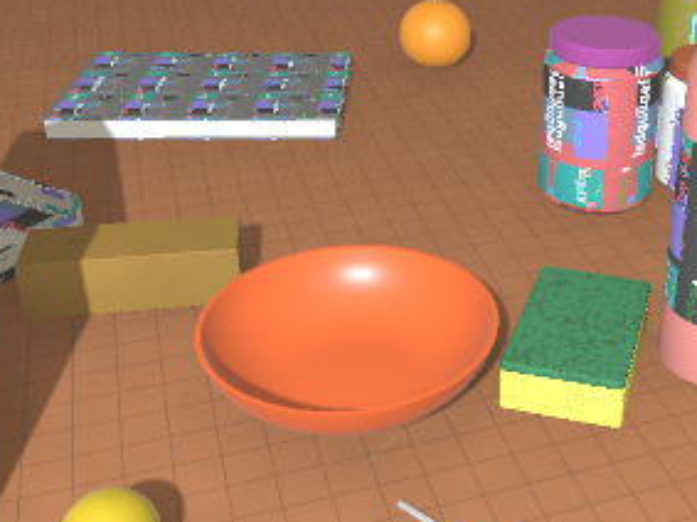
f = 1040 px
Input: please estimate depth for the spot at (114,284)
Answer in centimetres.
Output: Somewhere near 68.8 centimeters.
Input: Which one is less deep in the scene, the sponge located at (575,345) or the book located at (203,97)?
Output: That would be the sponge.
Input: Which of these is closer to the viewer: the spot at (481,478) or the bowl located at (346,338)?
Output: Closer: the spot at (481,478)
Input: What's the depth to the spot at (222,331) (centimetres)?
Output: It's roughly 62.4 centimeters from the lens.
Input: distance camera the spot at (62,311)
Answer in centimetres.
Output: Its depth is about 69.6 centimeters.
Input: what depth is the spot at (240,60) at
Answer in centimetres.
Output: I'd estimate 103.8 centimeters.
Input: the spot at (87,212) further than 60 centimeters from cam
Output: Yes.
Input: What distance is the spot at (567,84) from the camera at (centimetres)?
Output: Estimated at 72.9 centimeters.
